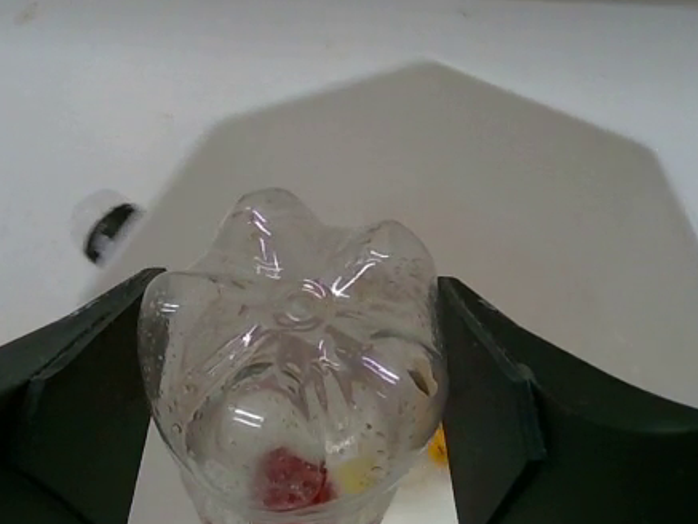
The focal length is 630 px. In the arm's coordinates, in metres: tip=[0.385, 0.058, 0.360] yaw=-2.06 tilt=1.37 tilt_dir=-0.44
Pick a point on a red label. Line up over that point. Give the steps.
Red label: at (293, 481)
Going straight down, the gripper lands at: (299, 291)
Gap right in the picture ≈ 0.004 m
Gap up in the picture ≈ -0.044 m
Picture right, in the arm's axes = (cos(yaw), sin(yaw)) = (cos(-2.06), sin(-2.06)) = (-0.470, -0.883)
Picture up, in the arm's axes = (-sin(yaw), cos(yaw)) = (0.883, -0.470)
Move = gap right · picture right + gap up · picture up = 0.004 · (-0.470, -0.883) + (-0.044) · (0.883, -0.470) = (-0.041, 0.017) m
Goal = tip + move = (0.385, 0.058) + (-0.041, 0.017) = (0.344, 0.075) m
Distance to move = √((-0.041)² + 0.017²) = 0.044 m
Lined up before moving (within 0.02 m)? 0.044 ≥ 0.02, so no
